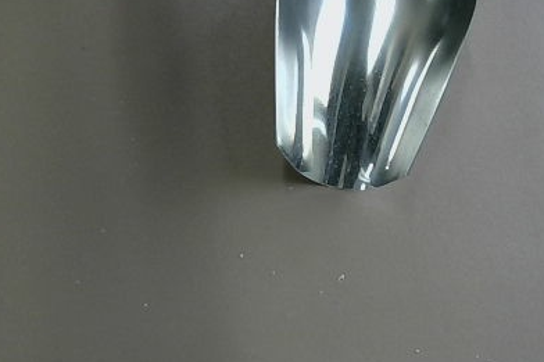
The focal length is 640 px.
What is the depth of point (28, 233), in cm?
32.9
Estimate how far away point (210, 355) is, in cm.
32.9
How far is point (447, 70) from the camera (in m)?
0.317
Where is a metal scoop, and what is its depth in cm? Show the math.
Position in the image: (375, 49)
Edges: (275, 18), (472, 18)
Span in pixels = 472 − 275 = 197 px
True span ≈ 9.6 cm
Depth = focal length × true span / span in pixels = 640 × 9.6 / 197 = 31.2 cm
